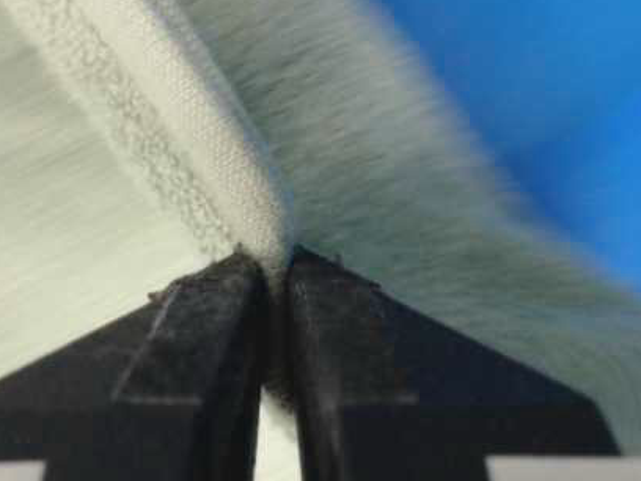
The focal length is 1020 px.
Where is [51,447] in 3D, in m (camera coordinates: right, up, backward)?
(-0.022, -0.017, -0.081)

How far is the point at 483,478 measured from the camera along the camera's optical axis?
7.9 cm

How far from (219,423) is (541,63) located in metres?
0.131

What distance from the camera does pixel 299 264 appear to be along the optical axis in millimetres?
138

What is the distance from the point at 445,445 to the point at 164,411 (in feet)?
0.080

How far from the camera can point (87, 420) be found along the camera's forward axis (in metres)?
0.086

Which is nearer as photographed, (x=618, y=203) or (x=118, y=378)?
(x=118, y=378)

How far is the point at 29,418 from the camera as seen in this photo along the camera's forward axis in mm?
85

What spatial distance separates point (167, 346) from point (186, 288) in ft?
0.074

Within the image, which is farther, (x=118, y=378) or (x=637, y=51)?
(x=637, y=51)

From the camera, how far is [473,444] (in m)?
0.082

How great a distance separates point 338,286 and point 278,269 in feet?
0.049

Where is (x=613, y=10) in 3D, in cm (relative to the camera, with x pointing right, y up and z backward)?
(5.9, 4.6, -20.7)

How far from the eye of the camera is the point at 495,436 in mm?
83

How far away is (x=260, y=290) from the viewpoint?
13.4cm

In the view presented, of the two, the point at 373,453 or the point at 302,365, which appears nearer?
the point at 373,453

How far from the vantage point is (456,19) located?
204 mm

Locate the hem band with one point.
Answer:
(154, 93)
